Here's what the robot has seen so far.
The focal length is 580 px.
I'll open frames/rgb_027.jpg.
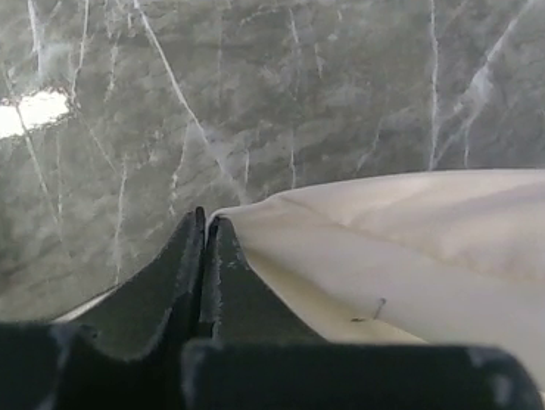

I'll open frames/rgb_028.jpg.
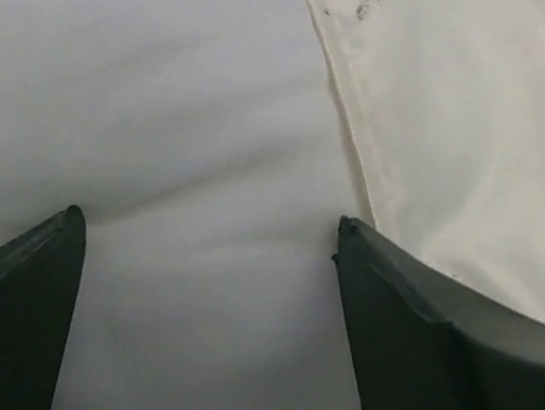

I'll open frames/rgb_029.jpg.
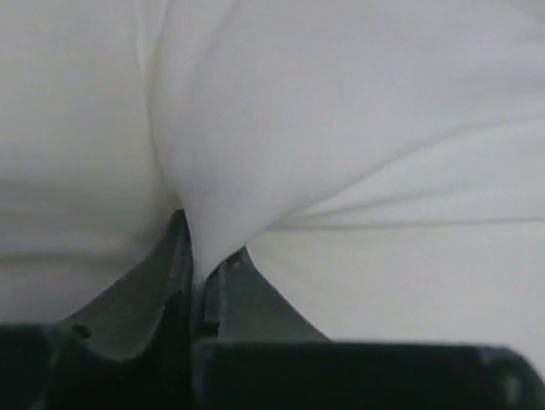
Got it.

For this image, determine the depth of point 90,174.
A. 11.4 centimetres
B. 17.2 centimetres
B
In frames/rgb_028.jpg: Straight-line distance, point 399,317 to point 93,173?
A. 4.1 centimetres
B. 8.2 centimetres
B
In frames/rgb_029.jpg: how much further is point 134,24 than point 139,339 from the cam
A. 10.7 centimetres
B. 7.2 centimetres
A
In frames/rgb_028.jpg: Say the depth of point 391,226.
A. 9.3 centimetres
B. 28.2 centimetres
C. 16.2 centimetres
C
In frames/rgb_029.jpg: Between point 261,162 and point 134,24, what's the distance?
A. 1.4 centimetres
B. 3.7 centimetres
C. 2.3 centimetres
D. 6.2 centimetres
D
